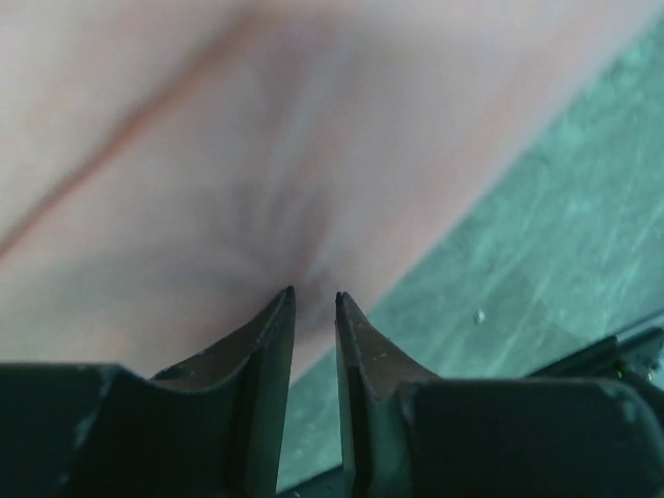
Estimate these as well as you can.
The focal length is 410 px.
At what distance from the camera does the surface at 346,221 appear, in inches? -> about 6.1 in
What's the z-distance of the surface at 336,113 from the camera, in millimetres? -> about 134 mm
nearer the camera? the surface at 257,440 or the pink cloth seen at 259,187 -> the surface at 257,440
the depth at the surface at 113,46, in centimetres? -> about 9.8 cm
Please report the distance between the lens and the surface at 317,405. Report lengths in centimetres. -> about 19.3 cm
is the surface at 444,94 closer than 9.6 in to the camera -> yes
